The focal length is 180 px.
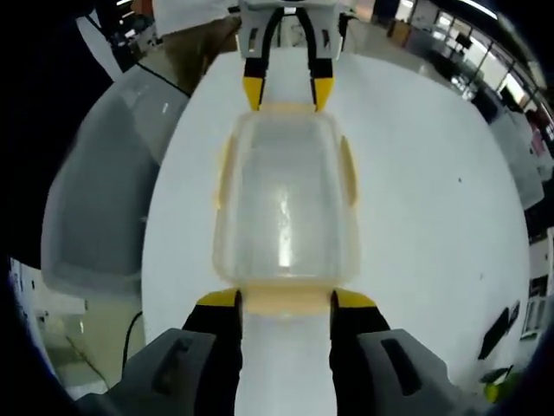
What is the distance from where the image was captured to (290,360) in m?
0.166

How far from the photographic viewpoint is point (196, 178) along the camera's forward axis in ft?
0.820

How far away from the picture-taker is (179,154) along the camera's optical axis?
0.268 metres

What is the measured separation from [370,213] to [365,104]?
241 mm

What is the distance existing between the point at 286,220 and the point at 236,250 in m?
0.062

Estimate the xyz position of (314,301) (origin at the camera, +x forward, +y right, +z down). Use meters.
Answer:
(0.111, 0.021, 0.061)

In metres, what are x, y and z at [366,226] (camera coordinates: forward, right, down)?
(0.221, 0.107, 0.022)

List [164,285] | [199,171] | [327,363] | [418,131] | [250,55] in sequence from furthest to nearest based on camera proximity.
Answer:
[418,131] → [199,171] → [164,285] → [327,363] → [250,55]

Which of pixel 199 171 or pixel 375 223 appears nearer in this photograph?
pixel 375 223

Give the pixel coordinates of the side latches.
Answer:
[223, 172]

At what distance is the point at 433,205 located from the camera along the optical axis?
0.229m

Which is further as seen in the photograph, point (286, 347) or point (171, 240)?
point (171, 240)

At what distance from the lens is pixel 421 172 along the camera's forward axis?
25.0cm

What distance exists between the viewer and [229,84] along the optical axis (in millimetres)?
336

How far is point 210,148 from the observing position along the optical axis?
0.880 feet

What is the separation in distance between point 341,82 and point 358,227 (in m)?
0.336

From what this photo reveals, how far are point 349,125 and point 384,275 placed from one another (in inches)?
9.66

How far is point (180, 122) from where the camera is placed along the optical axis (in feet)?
0.976
